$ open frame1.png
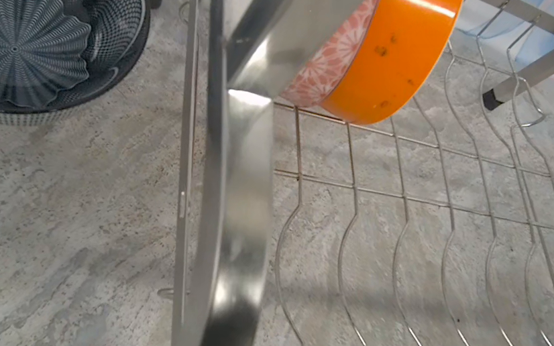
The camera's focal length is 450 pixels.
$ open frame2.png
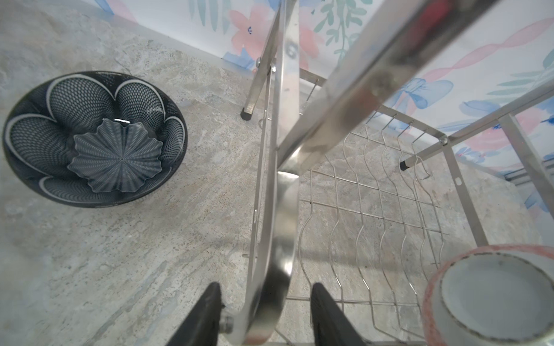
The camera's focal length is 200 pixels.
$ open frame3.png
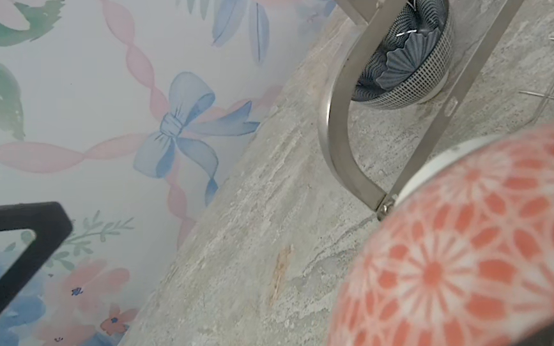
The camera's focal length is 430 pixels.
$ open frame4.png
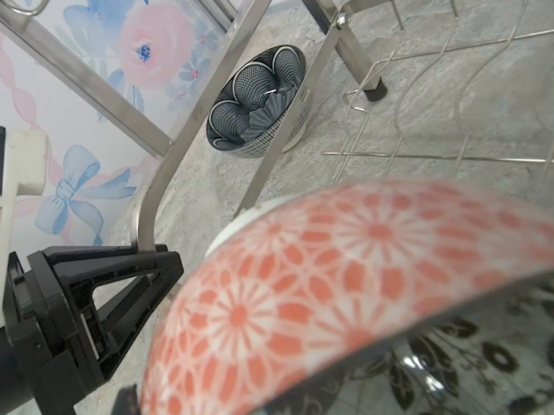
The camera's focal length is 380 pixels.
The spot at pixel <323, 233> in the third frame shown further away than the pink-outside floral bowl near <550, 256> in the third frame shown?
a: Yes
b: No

a

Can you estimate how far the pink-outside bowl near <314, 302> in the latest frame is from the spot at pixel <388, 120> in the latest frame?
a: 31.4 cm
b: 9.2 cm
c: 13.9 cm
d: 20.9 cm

a

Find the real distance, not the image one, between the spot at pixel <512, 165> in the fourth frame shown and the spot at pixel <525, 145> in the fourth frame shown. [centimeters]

1.4 cm

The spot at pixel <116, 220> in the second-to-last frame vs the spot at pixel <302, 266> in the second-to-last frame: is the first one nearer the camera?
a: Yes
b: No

b

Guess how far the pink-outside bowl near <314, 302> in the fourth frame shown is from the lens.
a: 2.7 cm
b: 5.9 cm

b

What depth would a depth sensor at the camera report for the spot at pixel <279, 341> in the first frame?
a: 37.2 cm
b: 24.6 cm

b

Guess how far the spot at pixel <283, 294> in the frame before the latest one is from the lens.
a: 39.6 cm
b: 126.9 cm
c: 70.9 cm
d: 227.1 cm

a

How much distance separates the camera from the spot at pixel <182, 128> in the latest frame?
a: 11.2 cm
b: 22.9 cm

b

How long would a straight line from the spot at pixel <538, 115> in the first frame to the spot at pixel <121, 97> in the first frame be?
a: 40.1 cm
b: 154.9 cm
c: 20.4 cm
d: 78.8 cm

a

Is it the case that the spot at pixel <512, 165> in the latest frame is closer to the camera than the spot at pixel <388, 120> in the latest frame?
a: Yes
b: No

a

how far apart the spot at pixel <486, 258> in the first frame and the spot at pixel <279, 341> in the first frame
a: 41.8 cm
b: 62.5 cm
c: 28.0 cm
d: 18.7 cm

d

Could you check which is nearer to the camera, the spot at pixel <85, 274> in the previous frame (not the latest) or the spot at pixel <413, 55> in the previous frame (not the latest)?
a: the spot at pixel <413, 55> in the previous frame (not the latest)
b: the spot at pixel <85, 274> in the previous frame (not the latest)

a

